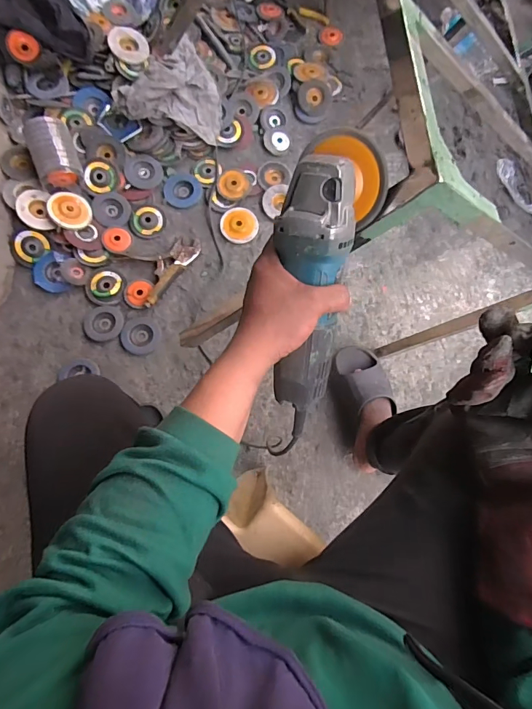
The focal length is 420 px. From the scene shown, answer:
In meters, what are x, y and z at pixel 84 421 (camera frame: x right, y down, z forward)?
(-0.212, 0.080, 0.503)

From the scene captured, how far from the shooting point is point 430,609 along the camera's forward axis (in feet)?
1.211

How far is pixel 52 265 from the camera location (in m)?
1.064

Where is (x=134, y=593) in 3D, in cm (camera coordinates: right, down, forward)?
(-8.8, 16.2, 28.1)

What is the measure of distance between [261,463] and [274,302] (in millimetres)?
649

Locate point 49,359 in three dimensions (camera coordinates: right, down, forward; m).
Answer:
(-0.518, 0.015, 1.035)

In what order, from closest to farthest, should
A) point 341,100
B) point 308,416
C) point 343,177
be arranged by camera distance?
point 343,177 < point 308,416 < point 341,100

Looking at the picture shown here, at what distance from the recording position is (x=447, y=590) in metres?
0.373

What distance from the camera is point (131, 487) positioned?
1.019 feet

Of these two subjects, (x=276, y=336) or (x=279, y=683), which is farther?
(x=276, y=336)

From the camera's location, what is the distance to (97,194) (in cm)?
109.3

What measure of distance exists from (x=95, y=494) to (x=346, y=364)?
70.9cm

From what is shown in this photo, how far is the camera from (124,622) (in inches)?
8.73

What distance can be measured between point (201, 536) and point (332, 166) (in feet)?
1.063

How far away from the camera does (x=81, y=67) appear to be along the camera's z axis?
3.778ft

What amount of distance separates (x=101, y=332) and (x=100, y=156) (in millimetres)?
460

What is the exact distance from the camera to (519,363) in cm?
36.9

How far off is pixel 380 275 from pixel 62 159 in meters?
0.819

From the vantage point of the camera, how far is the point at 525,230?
1.078 metres

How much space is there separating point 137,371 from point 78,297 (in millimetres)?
237

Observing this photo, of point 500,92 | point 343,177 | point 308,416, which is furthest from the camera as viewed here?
point 308,416

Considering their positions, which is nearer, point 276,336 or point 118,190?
point 276,336

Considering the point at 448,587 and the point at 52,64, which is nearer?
the point at 448,587
